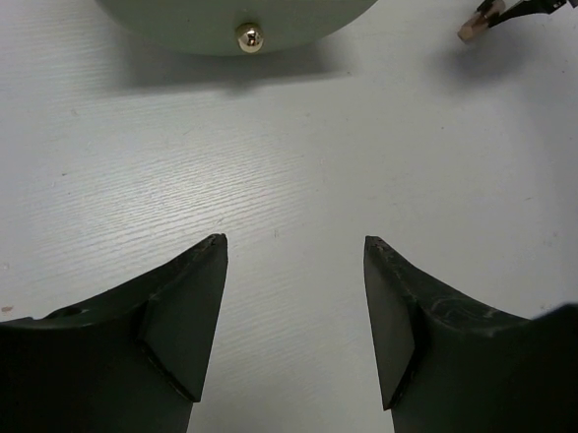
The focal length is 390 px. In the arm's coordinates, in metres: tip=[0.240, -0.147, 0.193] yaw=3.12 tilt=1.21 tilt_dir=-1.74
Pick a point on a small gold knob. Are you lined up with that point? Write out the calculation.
Small gold knob: at (250, 38)
Going straight down, the gripper lands at: (225, 283)
Error right in the image ≈ -0.003 m
Error up in the image ≈ 0.180 m
Image right, in the arm's axes = (cos(yaw), sin(yaw)) = (cos(3.12), sin(3.12)) = (-1.000, 0.022)
Image up, in the arm's axes = (-sin(yaw), cos(yaw)) = (-0.022, -1.000)
Move = error right × image right + error up × image up = -0.003 × (-1.000, 0.022) + 0.180 × (-0.022, -1.000) = (-0.001, -0.180) m
New position = tip + move = (0.240, -0.147) + (-0.001, -0.180) = (0.239, -0.327) m
Distance to move = √((-0.001)² + (-0.180)²) = 0.180 m
Lined up (within 0.02 m)? 0.180 ≥ 0.02, so no
